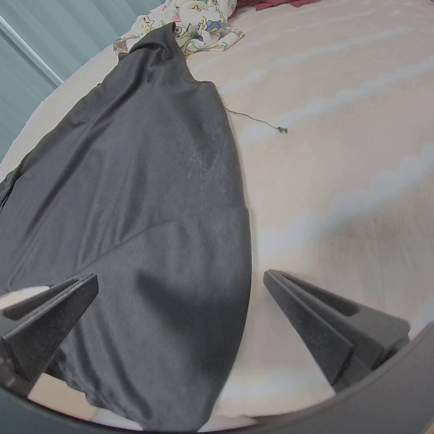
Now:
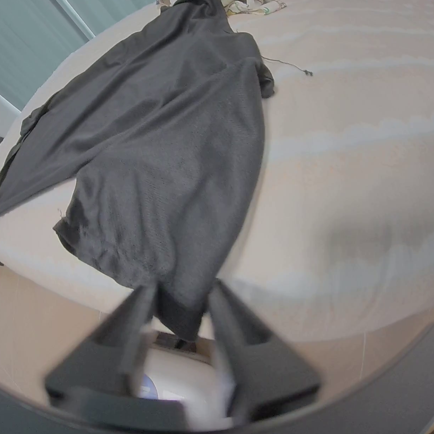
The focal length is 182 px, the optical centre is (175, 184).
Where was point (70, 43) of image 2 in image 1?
[40, 90]
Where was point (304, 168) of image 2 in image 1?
[288, 264]
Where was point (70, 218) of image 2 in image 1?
hidden
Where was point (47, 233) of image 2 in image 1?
hidden
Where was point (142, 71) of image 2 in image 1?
[106, 134]
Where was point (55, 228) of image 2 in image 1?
hidden
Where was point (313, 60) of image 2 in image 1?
[285, 107]
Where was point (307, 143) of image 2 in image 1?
[290, 231]
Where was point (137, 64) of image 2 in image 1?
[100, 126]
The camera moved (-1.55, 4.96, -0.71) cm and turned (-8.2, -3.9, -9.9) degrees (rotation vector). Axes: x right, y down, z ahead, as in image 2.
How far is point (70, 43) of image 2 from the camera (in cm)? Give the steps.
In image 1: (40, 90)
Lens distortion: too large to triangulate
Depth by eye ≈ 128.4 cm
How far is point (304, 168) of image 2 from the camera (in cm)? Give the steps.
In image 1: (288, 264)
Lens distortion: too large to triangulate
Depth by eye ≈ 9.1 cm
